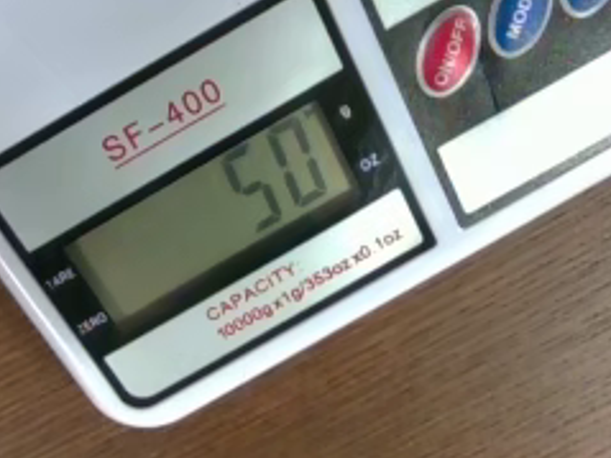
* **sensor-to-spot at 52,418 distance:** 174mm
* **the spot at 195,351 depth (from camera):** 159mm
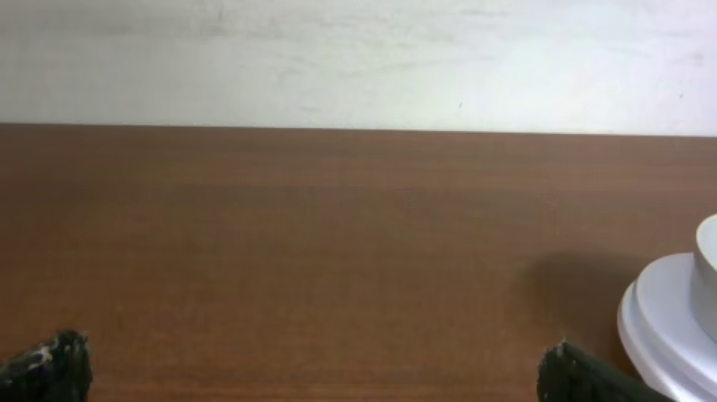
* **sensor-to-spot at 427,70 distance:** 591mm
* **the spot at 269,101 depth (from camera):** 607mm
